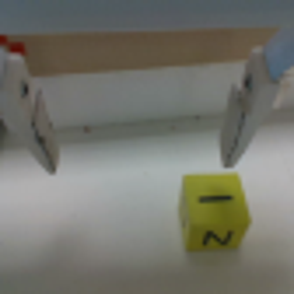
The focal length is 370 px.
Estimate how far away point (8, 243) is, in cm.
22.3
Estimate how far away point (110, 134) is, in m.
0.27
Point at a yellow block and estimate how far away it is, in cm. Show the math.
Position in the image: (215, 208)
Opposite edges: (212, 178), (217, 247)
Span in the image = √((217 − 212)² + (247 − 178)²) = 69 px
Physical span ≈ 4.1 cm
Distance = focal length × physical span ÷ span in the image = 370 × 4.1 ÷ 69 = 22.0 cm
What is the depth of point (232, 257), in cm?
22.1
